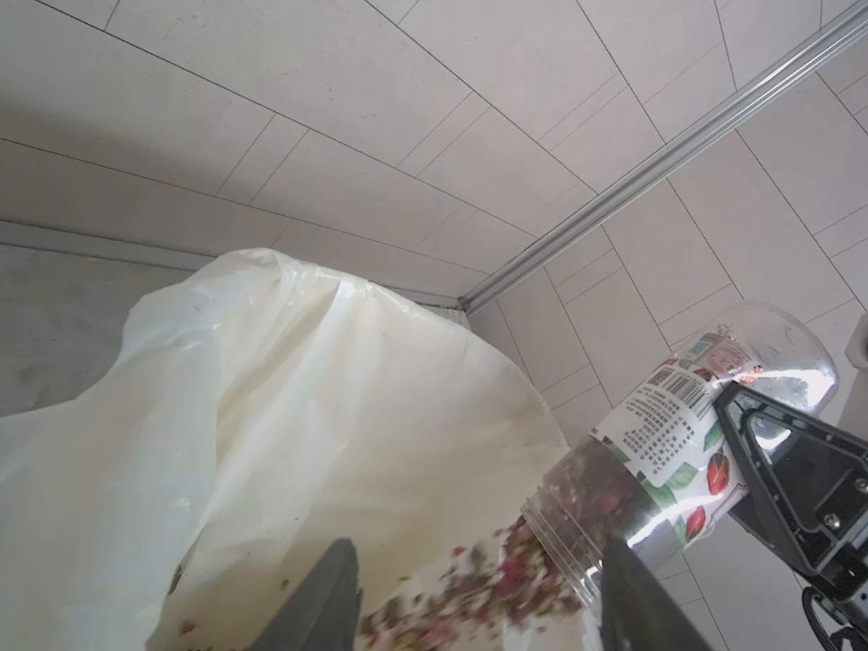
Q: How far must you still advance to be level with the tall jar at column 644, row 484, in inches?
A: That'd be 4.2 in.
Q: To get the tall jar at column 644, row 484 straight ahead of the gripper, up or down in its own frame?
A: Move down.
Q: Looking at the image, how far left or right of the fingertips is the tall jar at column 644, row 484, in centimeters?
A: 8.1 cm to the right, roughly.
